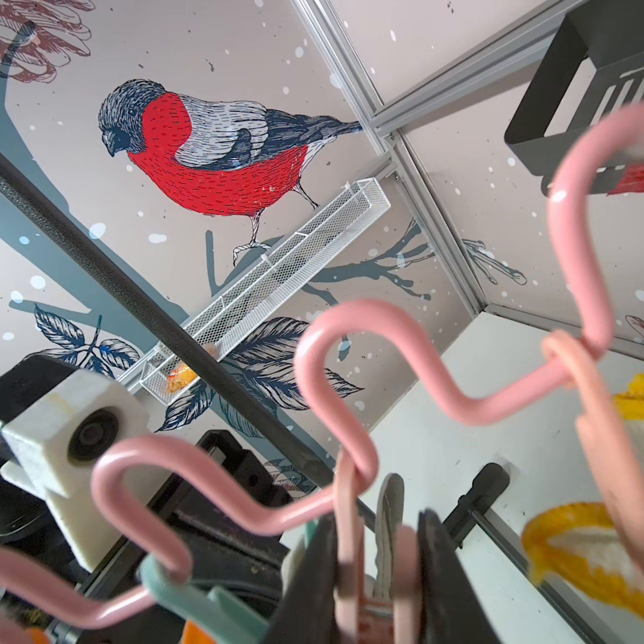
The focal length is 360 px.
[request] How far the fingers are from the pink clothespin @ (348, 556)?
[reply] 24 mm
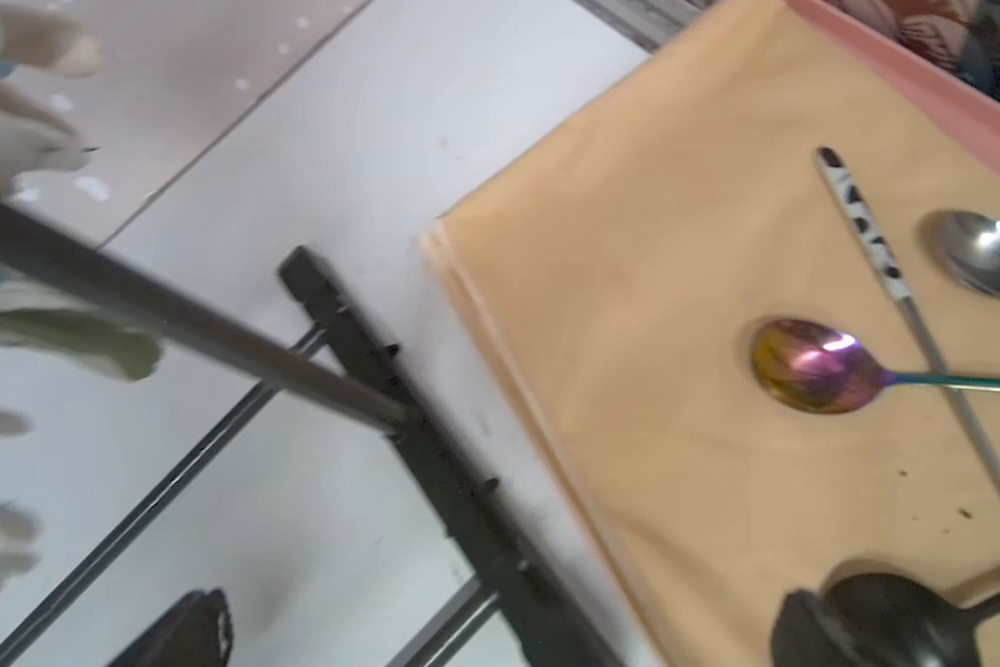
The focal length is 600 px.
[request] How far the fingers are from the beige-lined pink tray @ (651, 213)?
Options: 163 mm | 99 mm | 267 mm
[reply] 267 mm
